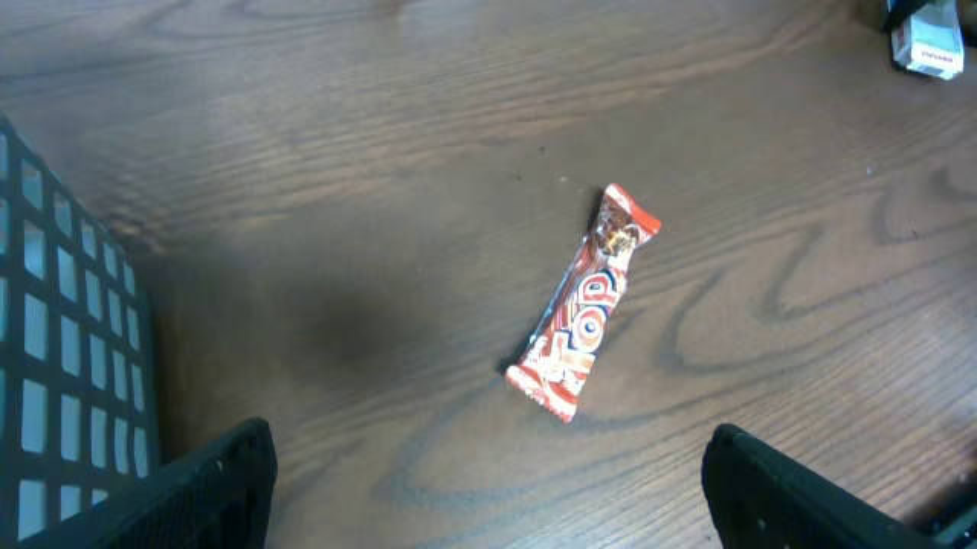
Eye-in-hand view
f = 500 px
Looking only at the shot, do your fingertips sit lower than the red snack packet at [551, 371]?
Yes.

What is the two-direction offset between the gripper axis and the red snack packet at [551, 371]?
Aligning the claw with the red snack packet at [551, 371] in the gripper's frame takes 4.1 centimeters right and 13.7 centimeters down.

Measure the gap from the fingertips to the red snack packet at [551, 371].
The fingertips are 25.1 centimeters from the red snack packet at [551, 371].

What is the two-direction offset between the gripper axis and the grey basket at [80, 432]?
The alignment correction needed for the grey basket at [80, 432] in gripper coordinates is 16.9 centimeters left and 7.5 centimeters down.

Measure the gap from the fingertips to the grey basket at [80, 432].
The fingertips are 20.2 centimeters from the grey basket at [80, 432].

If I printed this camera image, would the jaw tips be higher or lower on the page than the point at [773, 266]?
In the camera image, the jaw tips appear lower than the point at [773, 266].

